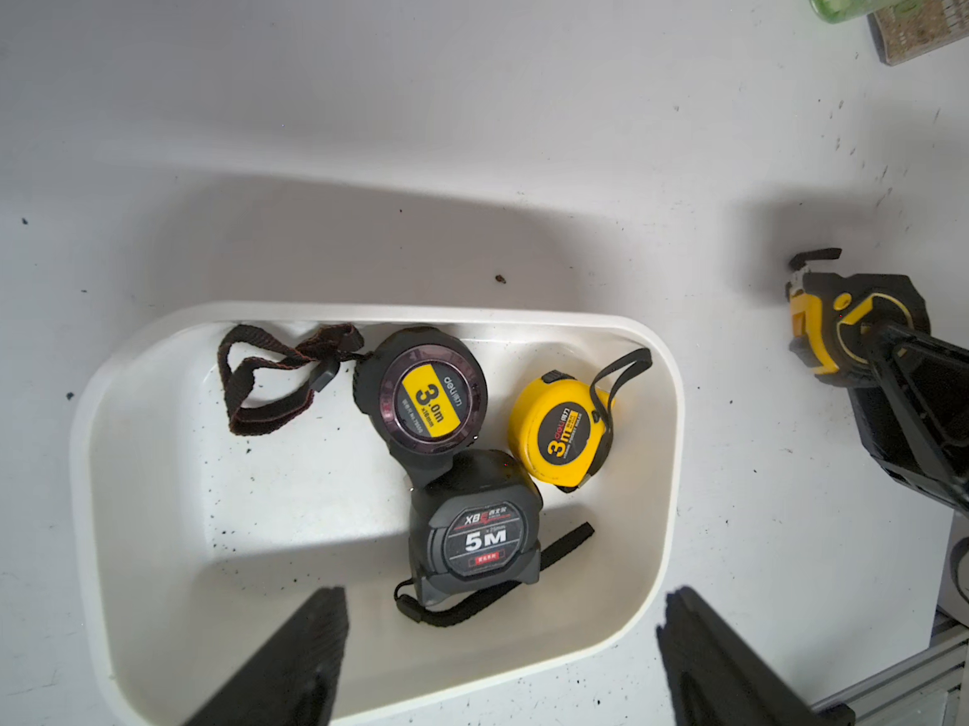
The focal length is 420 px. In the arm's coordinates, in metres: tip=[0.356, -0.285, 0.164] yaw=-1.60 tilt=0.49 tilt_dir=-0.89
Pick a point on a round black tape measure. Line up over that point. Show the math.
Round black tape measure: pixel (423, 402)
Going straight down, the gripper lands at: (417, 445)
Error right in the image ≈ 0.003 m
Error up in the image ≈ 0.018 m
Image right, in the arm's axes = (cos(yaw), sin(yaw)) = (cos(-1.60), sin(-1.60)) = (-0.029, -1.000)
Image up, in the arm's axes = (-sin(yaw), cos(yaw)) = (1.000, -0.029)
Move = error right · image right + error up · image up = 0.003 · (-0.029, -1.000) + 0.018 · (1.000, -0.029) = (0.018, -0.004) m
Target = tip + move = (0.356, -0.285) + (0.018, -0.004) = (0.374, -0.289) m
Distance to move = √(0.018² + (-0.004)²) = 0.018 m
Already lined up (within 0.02 m)? 0.018 < 0.02, so yes
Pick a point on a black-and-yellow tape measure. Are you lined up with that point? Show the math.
Black-and-yellow tape measure: pixel (834, 323)
Going straight down, the gripper lands at: (417, 445)
Error right in the image ≈ 0.242 m
Error up in the image ≈ 0.048 m
Image right, in the arm's axes = (cos(yaw), sin(yaw)) = (cos(-1.60), sin(-1.60)) = (-0.029, -1.000)
Image up, in the arm's axes = (-sin(yaw), cos(yaw)) = (1.000, -0.029)
Move = error right · image right + error up · image up = 0.242 · (-0.029, -1.000) + 0.048 · (1.000, -0.029) = (0.041, -0.243) m
Target = tip + move = (0.356, -0.285) + (0.041, -0.243) = (0.397, -0.528) m
Distance to move = √(0.041² + (-0.243)²) = 0.246 m
Lined up (within 0.02 m)? 0.246 ≥ 0.02, so no
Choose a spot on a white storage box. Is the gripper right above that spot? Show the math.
White storage box: pixel (204, 492)
Going straight down, the gripper lands at: (417, 445)
Error right in the image ≈ -0.094 m
Error up in the image ≈ -0.023 m
Image right, in the arm's axes = (cos(yaw), sin(yaw)) = (cos(-1.60), sin(-1.60)) = (-0.029, -1.000)
Image up, in the arm's axes = (-sin(yaw), cos(yaw)) = (1.000, -0.029)
Move = error right · image right + error up · image up = -0.094 · (-0.029, -1.000) + (-0.023) · (1.000, -0.029) = (-0.020, 0.095) m
Target = tip + move = (0.356, -0.285) + (-0.020, 0.095) = (0.336, -0.190) m
Distance to move = √((-0.020)² + 0.095²) = 0.097 m
Lined up (within 0.02 m)? 0.097 ≥ 0.02, so no
